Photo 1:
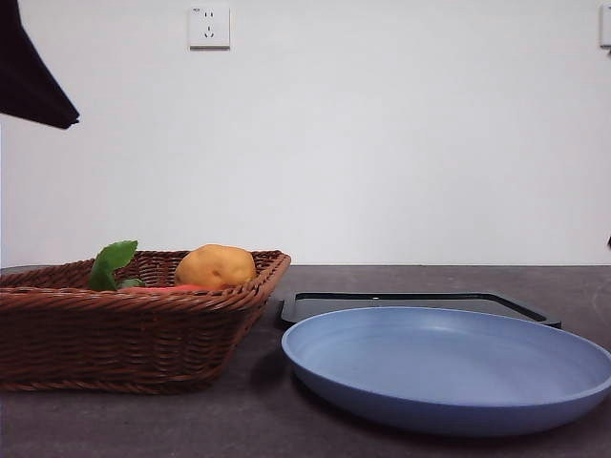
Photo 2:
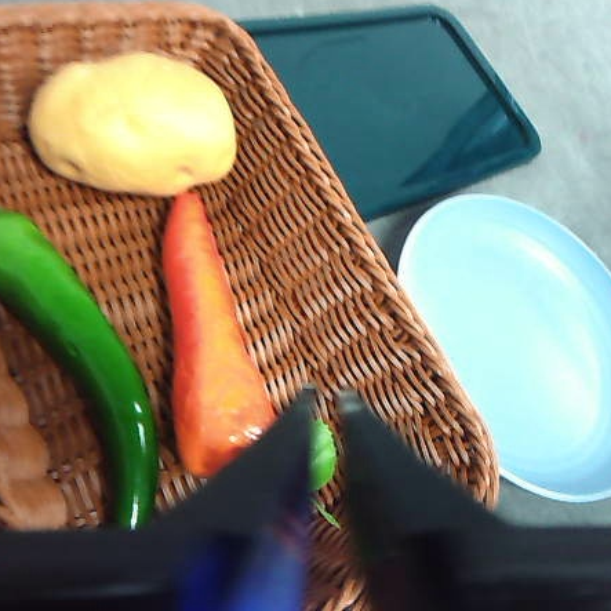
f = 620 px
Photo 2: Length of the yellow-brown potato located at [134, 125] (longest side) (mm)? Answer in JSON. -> {"result_mm": 91}
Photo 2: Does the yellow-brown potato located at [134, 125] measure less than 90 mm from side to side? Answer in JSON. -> {"result": true}
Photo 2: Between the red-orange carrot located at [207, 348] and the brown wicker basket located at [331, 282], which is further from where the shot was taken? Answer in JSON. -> {"result": "brown wicker basket"}
